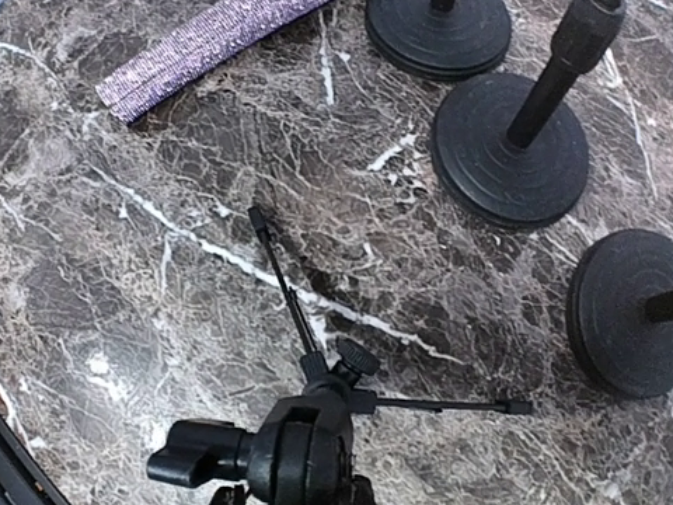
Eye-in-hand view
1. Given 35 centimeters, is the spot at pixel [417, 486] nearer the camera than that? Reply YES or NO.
YES
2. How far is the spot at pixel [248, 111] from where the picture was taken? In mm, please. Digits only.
315
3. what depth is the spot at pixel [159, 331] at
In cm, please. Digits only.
28.1
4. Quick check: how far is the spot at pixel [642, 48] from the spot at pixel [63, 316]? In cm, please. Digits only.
48.9
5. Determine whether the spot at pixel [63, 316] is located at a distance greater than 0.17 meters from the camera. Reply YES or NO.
YES
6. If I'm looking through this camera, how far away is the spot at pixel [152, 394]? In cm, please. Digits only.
27.2
